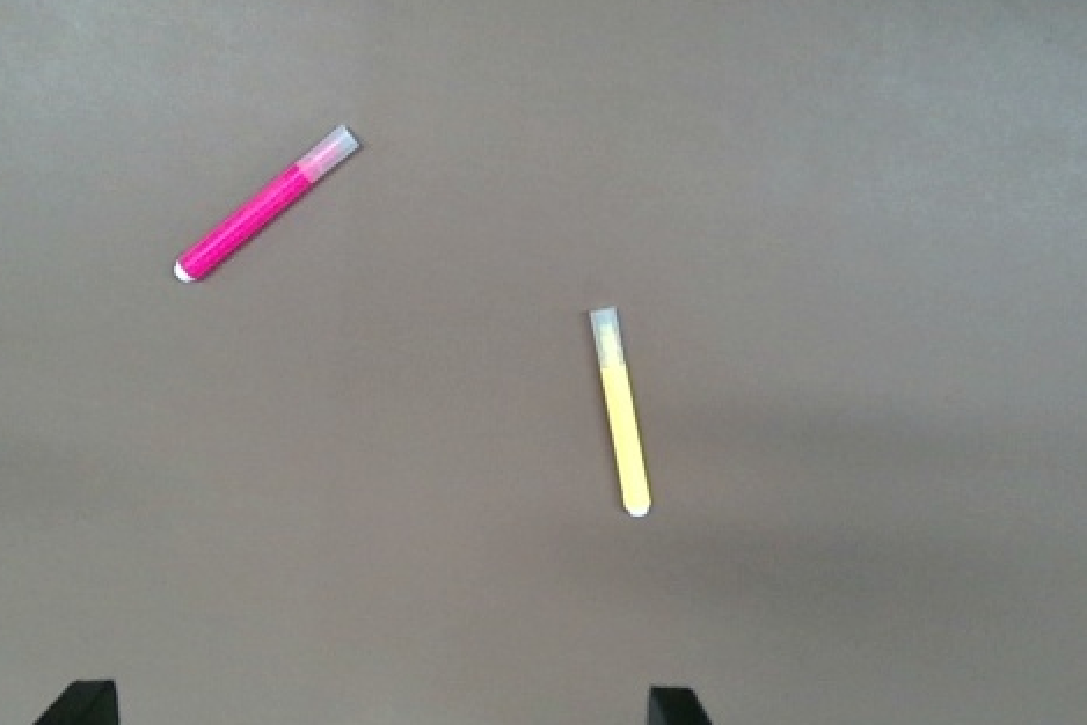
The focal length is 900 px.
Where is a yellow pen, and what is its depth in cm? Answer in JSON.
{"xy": [603, 320], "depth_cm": 54.4}
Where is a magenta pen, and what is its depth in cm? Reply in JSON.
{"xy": [232, 232], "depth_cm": 52.9}
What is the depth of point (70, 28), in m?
0.52
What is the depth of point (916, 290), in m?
0.54
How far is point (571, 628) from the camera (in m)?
0.59
